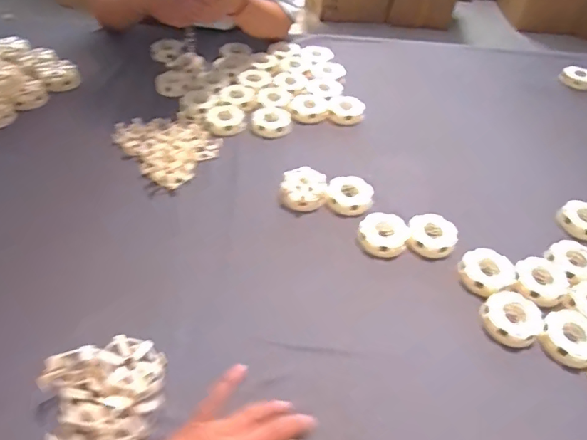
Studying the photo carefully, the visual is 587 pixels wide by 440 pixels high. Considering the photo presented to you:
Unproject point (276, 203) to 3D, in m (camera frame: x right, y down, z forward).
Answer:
(-0.026, -0.025, 0.691)

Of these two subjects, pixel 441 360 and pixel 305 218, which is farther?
pixel 305 218

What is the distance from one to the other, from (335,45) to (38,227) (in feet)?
2.39

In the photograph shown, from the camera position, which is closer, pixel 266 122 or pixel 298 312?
pixel 298 312

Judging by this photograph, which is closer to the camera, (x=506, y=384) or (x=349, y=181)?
(x=506, y=384)

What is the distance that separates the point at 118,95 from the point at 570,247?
0.80 meters

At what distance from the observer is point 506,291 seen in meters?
0.58

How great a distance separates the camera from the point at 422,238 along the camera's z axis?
640mm

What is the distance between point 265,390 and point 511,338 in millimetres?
294

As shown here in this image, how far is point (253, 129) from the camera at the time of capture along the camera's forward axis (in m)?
0.81

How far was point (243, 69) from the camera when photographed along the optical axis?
0.94 meters

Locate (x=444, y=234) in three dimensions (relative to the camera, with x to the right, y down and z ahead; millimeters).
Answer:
(209, 20, 642)

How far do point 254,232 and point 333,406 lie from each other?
267 mm

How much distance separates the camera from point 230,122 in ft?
2.66

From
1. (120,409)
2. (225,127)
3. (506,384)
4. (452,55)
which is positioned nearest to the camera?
(120,409)

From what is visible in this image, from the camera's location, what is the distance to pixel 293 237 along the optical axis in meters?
0.66

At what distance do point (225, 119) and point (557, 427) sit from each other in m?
0.65

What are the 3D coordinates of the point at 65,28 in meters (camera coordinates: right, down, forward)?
(-0.545, -0.458, 1.106)

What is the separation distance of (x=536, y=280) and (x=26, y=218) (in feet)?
2.38

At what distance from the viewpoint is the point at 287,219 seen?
26.63 inches

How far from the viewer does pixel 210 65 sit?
0.94 meters

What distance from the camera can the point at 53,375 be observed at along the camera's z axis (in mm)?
456

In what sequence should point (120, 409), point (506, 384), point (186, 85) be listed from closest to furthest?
1. point (120, 409)
2. point (506, 384)
3. point (186, 85)
